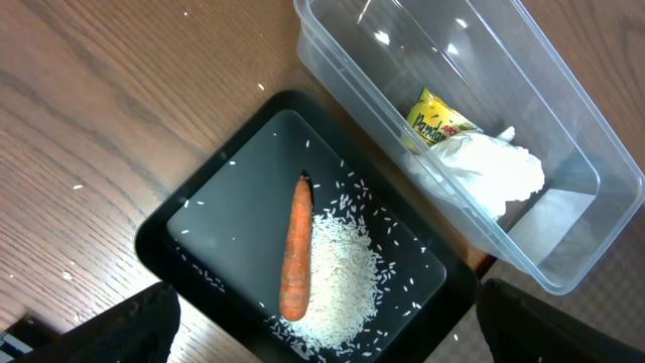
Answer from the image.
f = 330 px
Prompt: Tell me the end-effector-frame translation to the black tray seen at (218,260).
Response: left 9.7 centimeters, down 12.4 centimeters, forward 16.6 centimeters

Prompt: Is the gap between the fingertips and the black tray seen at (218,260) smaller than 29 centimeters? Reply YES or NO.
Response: YES

